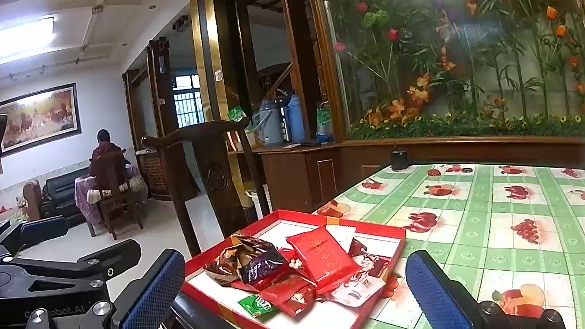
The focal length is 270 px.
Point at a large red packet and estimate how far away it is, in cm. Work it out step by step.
Location: (323, 257)
Opposite edges: (302, 268), (340, 245)
Size in pixels = sqrt((340 - 302)^2 + (268 - 245)^2) = 44 px
Actual size: about 5.8 cm
Distance from the camera = focal length * actual size / size in pixels = 270 * 5.8 / 44 = 35.6 cm
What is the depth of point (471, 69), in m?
1.163
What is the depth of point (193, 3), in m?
2.226
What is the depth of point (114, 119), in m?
4.294
